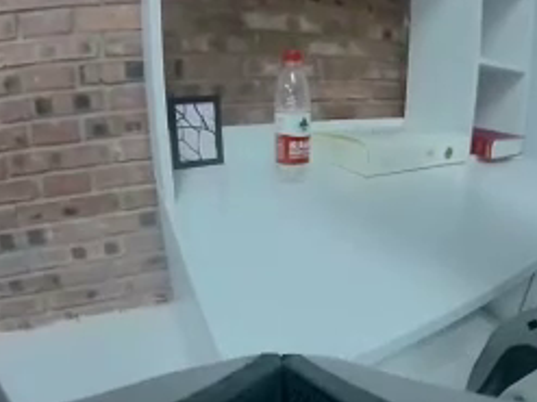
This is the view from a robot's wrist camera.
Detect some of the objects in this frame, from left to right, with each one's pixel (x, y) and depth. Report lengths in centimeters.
black picture frame: [185, 155], 68.8 cm
plastic bottle: [292, 103], 53.9 cm
white box: [379, 153], 61.5 cm
book: [488, 144], 72.6 cm

